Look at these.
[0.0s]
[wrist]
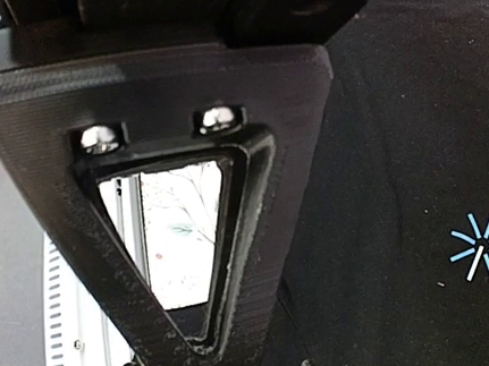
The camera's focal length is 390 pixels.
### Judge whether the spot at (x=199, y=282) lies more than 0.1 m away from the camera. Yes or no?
yes

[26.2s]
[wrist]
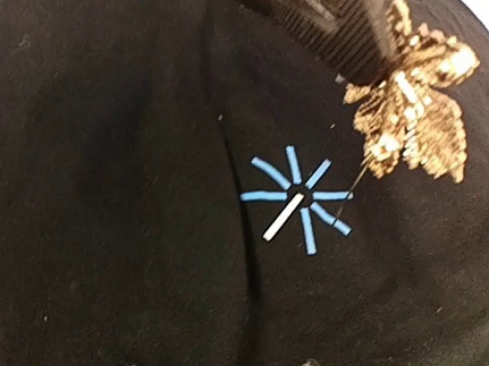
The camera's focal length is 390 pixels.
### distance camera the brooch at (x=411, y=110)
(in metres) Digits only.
0.084

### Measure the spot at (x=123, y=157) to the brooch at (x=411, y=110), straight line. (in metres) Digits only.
0.111

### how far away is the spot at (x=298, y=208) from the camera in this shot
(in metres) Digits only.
0.161

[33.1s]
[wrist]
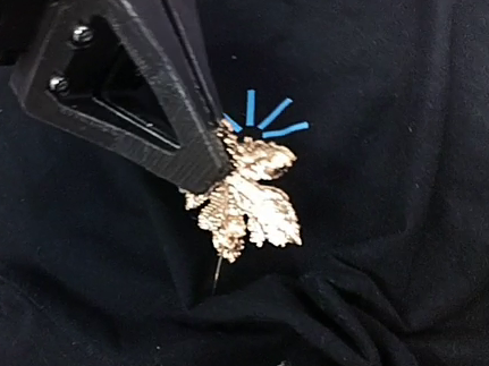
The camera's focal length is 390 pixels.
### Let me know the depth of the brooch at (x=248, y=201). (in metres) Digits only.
0.114

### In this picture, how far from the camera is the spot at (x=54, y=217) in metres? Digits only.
0.168

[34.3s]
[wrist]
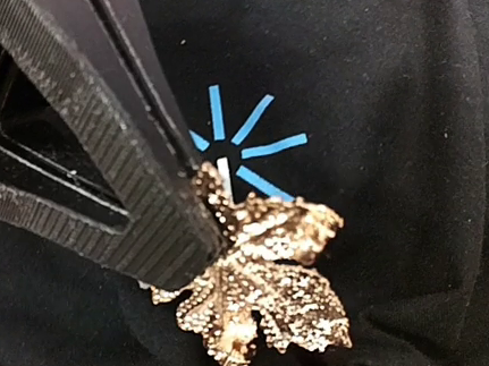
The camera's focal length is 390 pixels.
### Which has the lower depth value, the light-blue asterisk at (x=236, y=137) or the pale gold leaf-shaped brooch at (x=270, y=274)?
pale gold leaf-shaped brooch

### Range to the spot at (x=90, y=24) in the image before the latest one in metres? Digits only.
0.106

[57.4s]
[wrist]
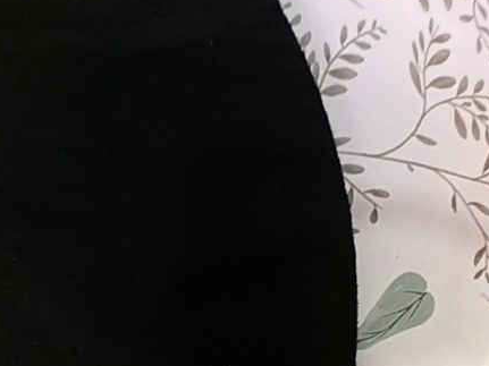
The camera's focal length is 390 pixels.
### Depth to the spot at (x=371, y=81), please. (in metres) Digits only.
0.105

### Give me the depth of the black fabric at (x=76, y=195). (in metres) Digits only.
0.090

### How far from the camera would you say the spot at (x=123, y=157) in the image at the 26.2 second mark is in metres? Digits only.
0.151

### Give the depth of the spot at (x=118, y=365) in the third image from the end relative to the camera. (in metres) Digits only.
0.131

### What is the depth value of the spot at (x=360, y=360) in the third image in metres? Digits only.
0.113

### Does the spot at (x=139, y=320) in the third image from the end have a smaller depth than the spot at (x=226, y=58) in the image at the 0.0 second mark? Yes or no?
no

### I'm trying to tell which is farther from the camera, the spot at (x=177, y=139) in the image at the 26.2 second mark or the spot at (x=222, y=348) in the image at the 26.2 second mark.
spot at (x=177, y=139) in the image at the 26.2 second mark

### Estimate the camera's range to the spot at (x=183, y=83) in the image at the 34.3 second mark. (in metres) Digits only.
0.131

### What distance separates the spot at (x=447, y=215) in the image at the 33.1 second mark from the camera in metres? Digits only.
0.134

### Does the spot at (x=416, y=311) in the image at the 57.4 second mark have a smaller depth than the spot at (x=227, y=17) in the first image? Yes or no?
no

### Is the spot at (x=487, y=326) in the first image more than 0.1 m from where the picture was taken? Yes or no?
yes

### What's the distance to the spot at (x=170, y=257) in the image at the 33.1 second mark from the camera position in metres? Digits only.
0.148

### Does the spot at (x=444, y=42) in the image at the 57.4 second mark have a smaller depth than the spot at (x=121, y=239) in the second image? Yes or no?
yes

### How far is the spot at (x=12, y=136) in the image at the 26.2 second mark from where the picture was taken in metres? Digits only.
0.141

